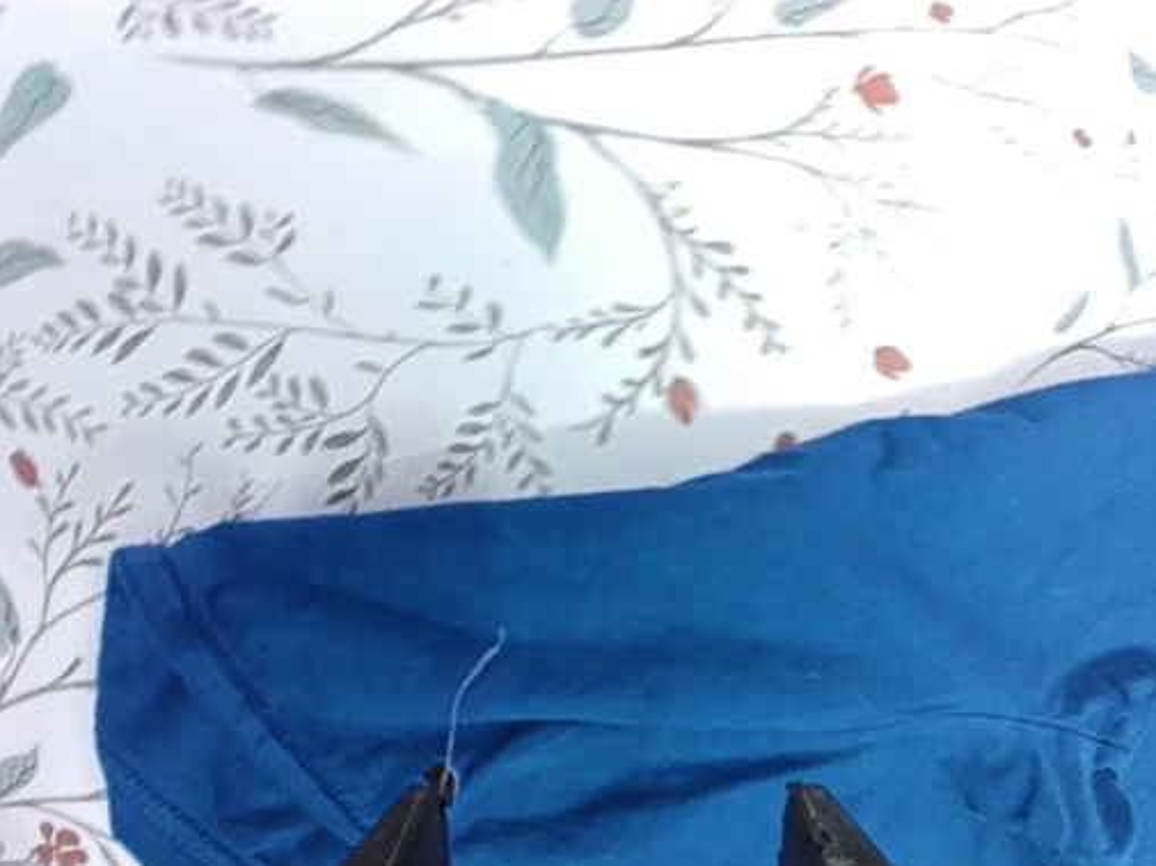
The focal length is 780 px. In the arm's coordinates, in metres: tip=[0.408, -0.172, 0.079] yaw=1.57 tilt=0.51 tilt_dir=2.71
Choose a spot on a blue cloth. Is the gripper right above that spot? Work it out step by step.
Blue cloth: at (1044, 626)
Where the gripper would land: (543, 672)
Error right in the image ~ 0.142 m
Error up in the image ~ -0.005 m (measured parallel to the ground, though from here the point appears above the landing spot)
Image right, in the arm's axes = (cos(yaw), sin(yaw)) = (cos(1.57), sin(1.57)) = (0.001, 1.000)
Image up, in the arm's axes = (-sin(yaw), cos(yaw)) = (-1.000, 0.001)
Move = error right * image right + error up * image up = 0.142 * (0.001, 1.000) + (-0.005) * (-1.000, 0.001) = (0.005, 0.142) m
Target = tip + move = (0.408, -0.172) + (0.005, 0.142) = (0.413, -0.030) m
Distance to move = sqrt(0.005**2 + 0.142**2) = 0.142 m
Lined up (within 0.02 m)? 0.142 >= 0.02, so no
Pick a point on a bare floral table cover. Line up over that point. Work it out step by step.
Bare floral table cover: at (307, 198)
Where the gripper would land: (543, 672)
Error right in the image ~ -0.052 m
Error up in the image ~ 0.103 m
Image right, in the arm's axes = (cos(yaw), sin(yaw)) = (cos(1.57), sin(1.57)) = (0.001, 1.000)
Image up, in the arm's axes = (-sin(yaw), cos(yaw)) = (-1.000, 0.001)
Move = error right * image right + error up * image up = -0.052 * (0.001, 1.000) + 0.103 * (-1.000, 0.001) = (-0.103, -0.052) m
Target = tip + move = (0.408, -0.172) + (-0.103, -0.052) = (0.305, -0.224) m
Distance to move = sqrt((-0.103)**2 + (-0.052)**2) = 0.115 m
Lined up before the move (within 0.02 m)? 0.115 >= 0.02, so no
